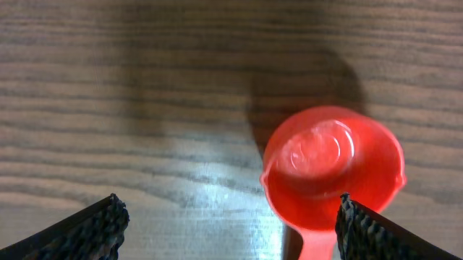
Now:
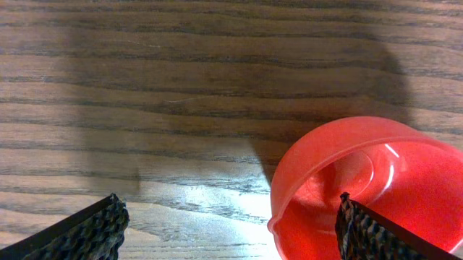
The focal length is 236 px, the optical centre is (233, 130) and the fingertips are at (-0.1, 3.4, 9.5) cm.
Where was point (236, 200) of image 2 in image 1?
[238, 174]
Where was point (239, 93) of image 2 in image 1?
[239, 92]
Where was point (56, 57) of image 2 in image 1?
[111, 67]
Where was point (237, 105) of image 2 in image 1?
[238, 101]
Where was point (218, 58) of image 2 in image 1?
[226, 68]
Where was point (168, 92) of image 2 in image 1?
[189, 92]
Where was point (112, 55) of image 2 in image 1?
[151, 65]
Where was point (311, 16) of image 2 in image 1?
[291, 39]
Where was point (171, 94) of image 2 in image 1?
[192, 93]
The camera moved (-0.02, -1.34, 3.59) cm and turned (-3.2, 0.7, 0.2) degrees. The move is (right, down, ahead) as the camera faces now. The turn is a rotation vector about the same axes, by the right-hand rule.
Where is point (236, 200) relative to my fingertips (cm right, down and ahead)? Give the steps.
Match in image 1: (238, 174)
Lens distortion: small
With the camera's turn undone = (238, 174) rotated by (3.2, -0.7, -0.2) degrees = (235, 160)
Shift in y = 160 − 200 = -40 px
Pixels from centre = 160 − 130 = 30 px
Depth = (focal length × move down − pixels from centre × move ahead) ÷ shift = (236 × (-1.34) − 30 × 3.59) ÷ (-40) = (-316.24 − 107.7) ÷ (-40) = -423.94 ÷ (-40) = 10.6 cm
Right of the camera = (x − centre x) × depth ÷ focal length = (236 − 233) × 10.6 ÷ 236 = 0.1 cm
Down from the camera = (y − centre y) × depth ÷ focal length = (200 − 130) × 10.6 ÷ 236 = 3.1 cm
From the fingertips = (right, down, depth) − fingertips = (0.1, 3.1, 10.6) − (-0.1, 3.4, 9.5) = (0.2, -0.3, 1.1) cm
Would the fingertips close on that exact spot? maybe
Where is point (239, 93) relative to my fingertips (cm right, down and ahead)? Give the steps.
Match in image 1: (239, 92)
Lens distortion: small, but the parallax is too slight for a reliable depth
Estimated depth ≈ 9.4 cm
Right of the camera = (x − centre x) × depth ÷ focal length = (239 − 233) × 9.4 ÷ 236 = 0.2 cm
Down from the camera = (y − centre y) × depth ÷ focal length = (93 − 130) × 9.4 ÷ 236 = -1.5 cm
From the fingertips = (right, down, depth) − fingertips = (0.2, -1.5, 9.4) − (-0.1, 3.4, 9.5) = (0.3, -4.9, -0.1) cm
Would the fingertips close on that exact spot? no
